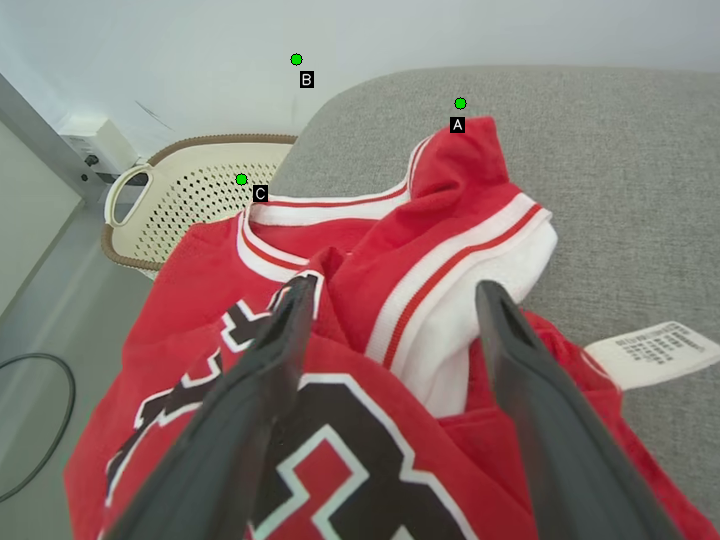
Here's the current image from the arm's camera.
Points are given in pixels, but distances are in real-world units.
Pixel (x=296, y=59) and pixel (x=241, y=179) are 0.24 metres apart.
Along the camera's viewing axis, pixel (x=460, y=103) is 0.25 metres out.
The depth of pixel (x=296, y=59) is 0.44 metres.
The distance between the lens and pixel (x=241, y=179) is 0.63 metres.
